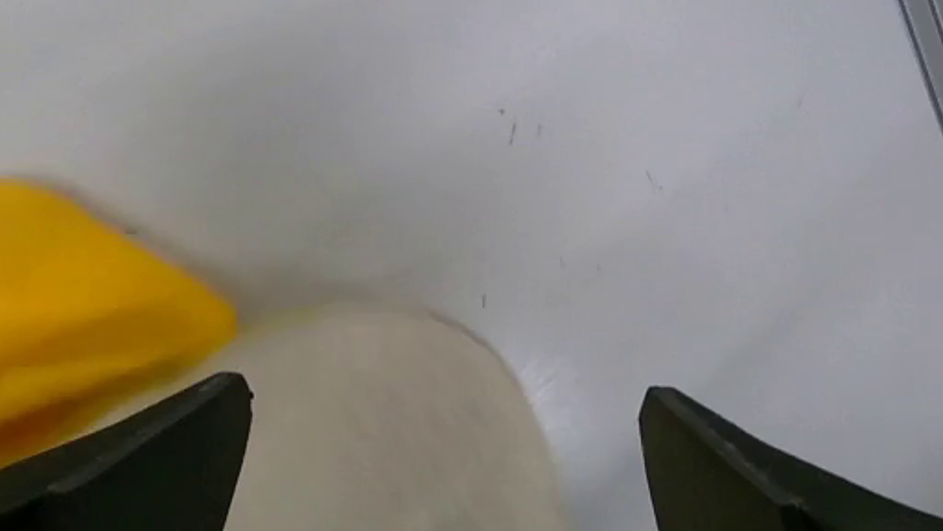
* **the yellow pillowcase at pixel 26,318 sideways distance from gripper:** 15.0 centimeters to the left
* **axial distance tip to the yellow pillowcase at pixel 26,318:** 7.5 centimeters
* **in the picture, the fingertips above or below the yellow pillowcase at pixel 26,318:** below
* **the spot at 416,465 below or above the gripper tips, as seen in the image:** below
